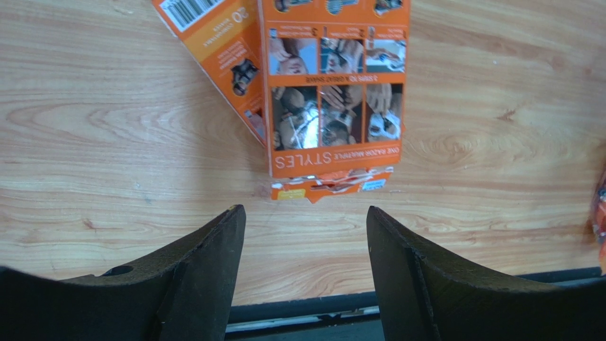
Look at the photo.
Seen from the camera, of the surface at (323, 184) and the surface at (419, 149) the further one is the surface at (419, 149).
Behind the surface at (331, 180), at a greater camera distance, sits the surface at (578, 237), by 7.7 inches.
From the viewpoint of this photo, the surface at (316, 179) is 8.8 inches away.
The camera is separated from the surface at (78, 76) by 7.8 inches.
